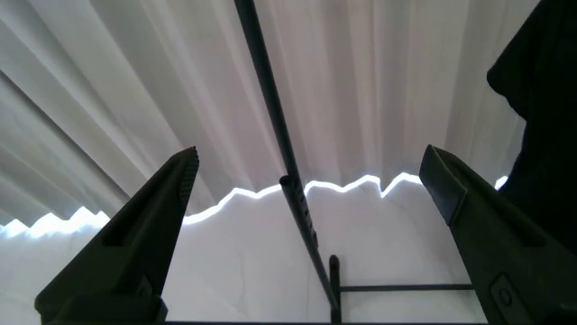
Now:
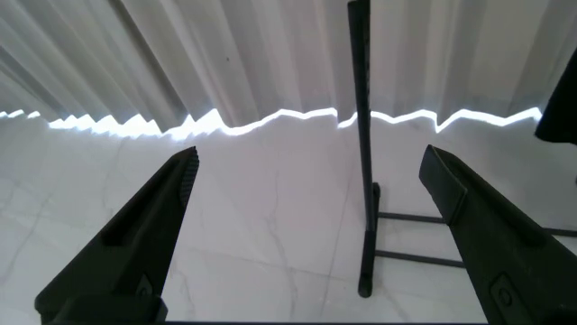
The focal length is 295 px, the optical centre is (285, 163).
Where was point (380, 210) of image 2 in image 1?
[341, 284]
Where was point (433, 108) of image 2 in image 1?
[375, 173]
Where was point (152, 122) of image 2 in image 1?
[101, 213]
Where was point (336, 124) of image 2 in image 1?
hidden
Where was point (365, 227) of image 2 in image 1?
[330, 310]
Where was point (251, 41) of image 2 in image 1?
[197, 138]
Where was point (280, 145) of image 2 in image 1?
[240, 226]
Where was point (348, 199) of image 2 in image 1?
[311, 278]
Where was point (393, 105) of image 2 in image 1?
[339, 175]
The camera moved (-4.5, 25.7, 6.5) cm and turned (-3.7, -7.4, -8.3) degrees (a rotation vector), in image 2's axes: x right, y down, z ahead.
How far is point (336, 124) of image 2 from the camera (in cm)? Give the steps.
Same point in image 1: hidden, so can't triangulate
Depth ≈ 129.6 cm
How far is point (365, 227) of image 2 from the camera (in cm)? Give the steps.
Same point in image 1: (330, 310)
Lens distortion: small
Without the rotation = (330, 310) rotated by (3.7, 7.4, 8.3) degrees = (347, 298)
Shift in y = 298 - 227 = 71 px
Pixels from centre = 298 - 163 = 135 px
Depth = (focal length × move down - pixels from centre × move ahead) / shift = (295 × 25.7 - 135 × 6.5) / 71 = (7581.5 - 877.5) / 71 = 6704 / 71 = 94.4 cm
